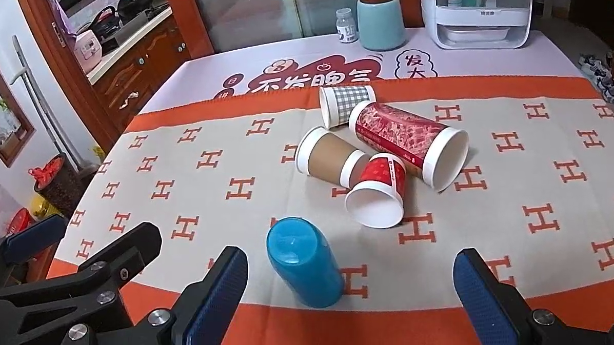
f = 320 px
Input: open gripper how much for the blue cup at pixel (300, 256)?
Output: 0.056 m
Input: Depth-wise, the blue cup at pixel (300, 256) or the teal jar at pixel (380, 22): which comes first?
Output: the blue cup
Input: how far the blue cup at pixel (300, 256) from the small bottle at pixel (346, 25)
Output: 0.671 m
